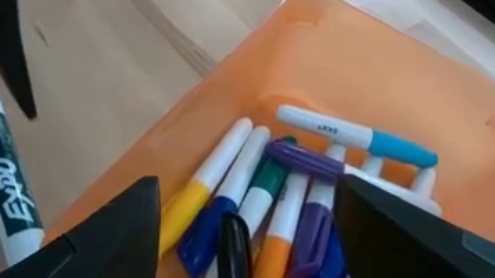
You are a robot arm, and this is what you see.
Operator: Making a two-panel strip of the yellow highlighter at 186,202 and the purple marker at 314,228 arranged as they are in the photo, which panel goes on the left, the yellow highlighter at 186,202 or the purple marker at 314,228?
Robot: the yellow highlighter
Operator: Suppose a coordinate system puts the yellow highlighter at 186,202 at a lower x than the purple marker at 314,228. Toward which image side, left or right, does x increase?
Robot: right
